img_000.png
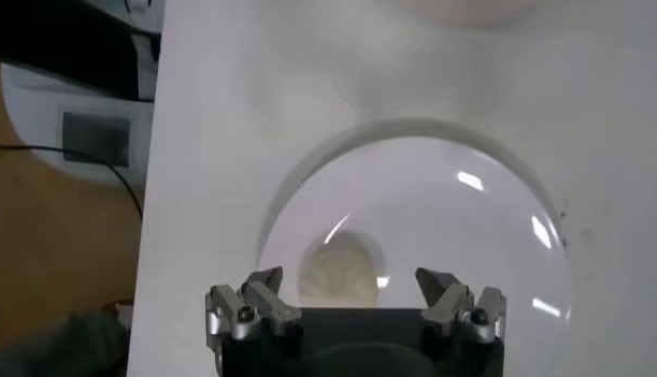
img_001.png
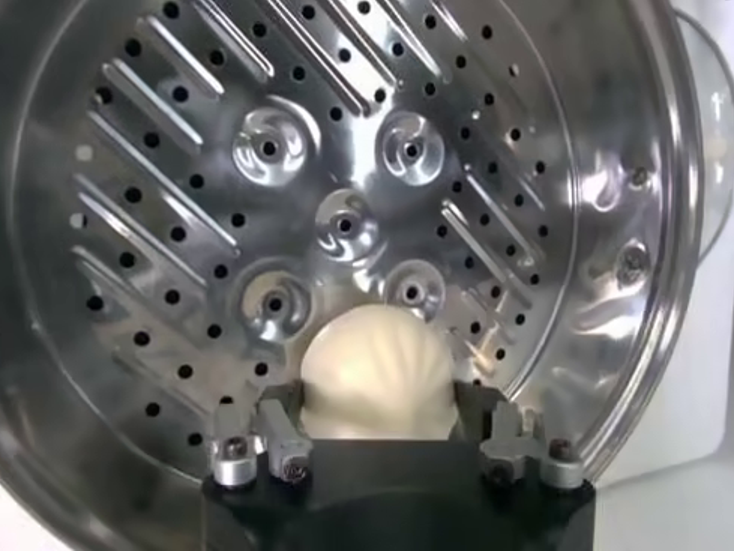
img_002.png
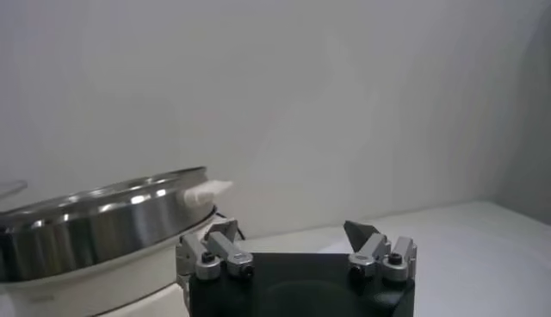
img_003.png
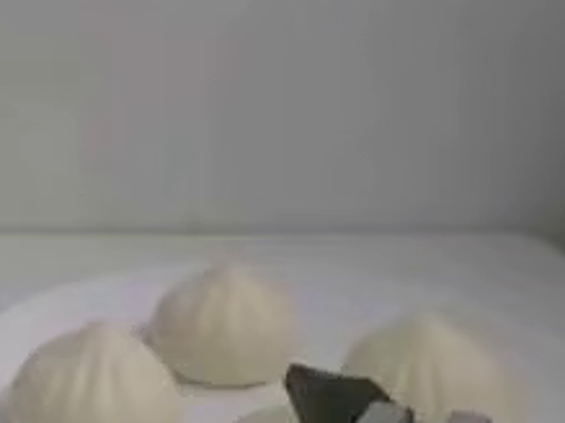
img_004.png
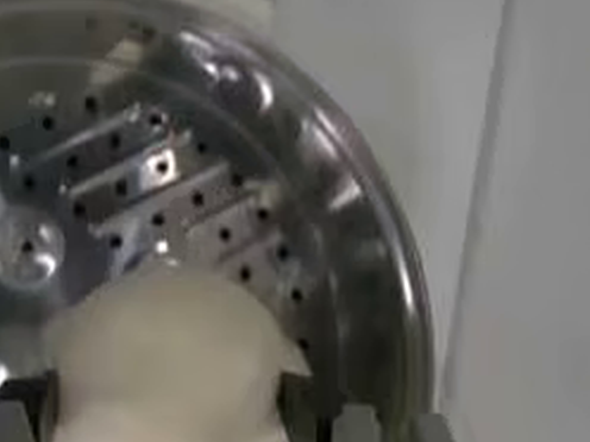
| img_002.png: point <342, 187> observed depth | 0.680 m |
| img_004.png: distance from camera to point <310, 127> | 0.368 m |
